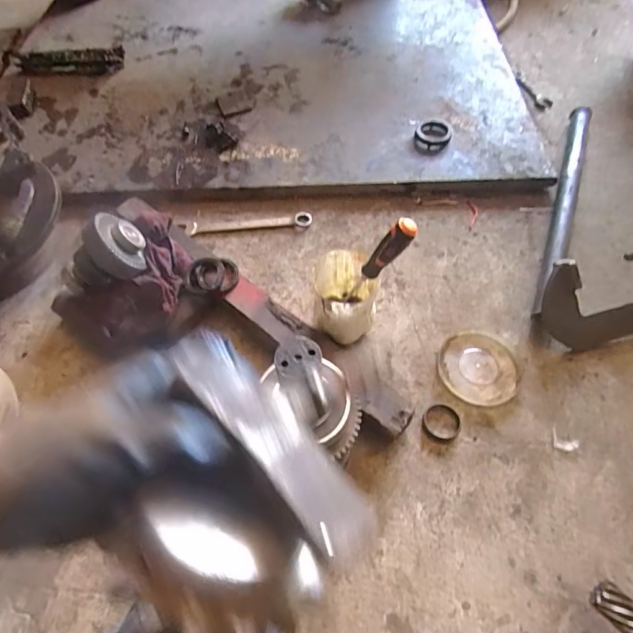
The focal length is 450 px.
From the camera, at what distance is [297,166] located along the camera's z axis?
89.5 cm

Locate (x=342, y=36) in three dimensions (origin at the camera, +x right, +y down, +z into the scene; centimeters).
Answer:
(6.4, -71.7, 112.0)

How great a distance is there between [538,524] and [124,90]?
1188 millimetres

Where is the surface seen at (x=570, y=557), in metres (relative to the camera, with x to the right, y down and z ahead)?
(0.294, 0.281, 0.556)

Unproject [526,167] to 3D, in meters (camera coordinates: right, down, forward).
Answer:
(0.388, -0.279, 0.851)

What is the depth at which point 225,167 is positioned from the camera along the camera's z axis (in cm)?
89.1

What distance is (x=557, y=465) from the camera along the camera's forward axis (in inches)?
24.01

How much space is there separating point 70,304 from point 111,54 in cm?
75.8

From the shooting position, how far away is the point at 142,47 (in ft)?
3.76

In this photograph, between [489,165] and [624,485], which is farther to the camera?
[489,165]

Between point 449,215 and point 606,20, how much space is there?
0.78 m

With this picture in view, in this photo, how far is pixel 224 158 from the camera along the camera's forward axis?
0.90 metres

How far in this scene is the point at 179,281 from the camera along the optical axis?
0.68m

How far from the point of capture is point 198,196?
85.7 cm

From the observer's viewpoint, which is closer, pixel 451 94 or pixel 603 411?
pixel 603 411

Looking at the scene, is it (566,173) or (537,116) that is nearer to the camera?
(566,173)

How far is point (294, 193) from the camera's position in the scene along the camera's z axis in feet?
2.85

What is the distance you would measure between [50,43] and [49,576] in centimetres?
136.0

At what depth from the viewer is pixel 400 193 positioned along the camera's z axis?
2.792ft

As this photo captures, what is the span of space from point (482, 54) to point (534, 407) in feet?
2.78

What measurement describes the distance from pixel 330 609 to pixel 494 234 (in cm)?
63.7

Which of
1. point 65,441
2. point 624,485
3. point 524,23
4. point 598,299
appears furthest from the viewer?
point 524,23

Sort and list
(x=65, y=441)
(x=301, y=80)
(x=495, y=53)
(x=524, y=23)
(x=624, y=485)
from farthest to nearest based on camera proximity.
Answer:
(x=524, y=23)
(x=495, y=53)
(x=301, y=80)
(x=624, y=485)
(x=65, y=441)
